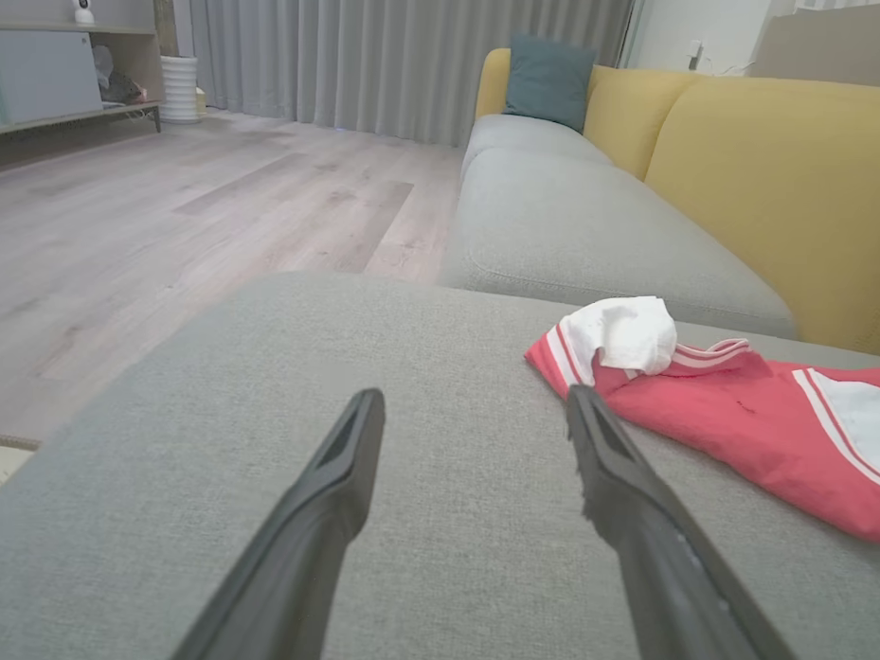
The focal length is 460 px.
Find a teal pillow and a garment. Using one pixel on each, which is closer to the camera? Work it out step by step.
Teal pillow: at (551, 64), depth ≈ 242.4 cm
Garment: at (837, 437), depth ≈ 31.4 cm
Depths: 31.4 < 242.4
Closer: garment
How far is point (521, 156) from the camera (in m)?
1.346
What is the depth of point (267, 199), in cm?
181.3
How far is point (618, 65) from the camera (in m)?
3.184
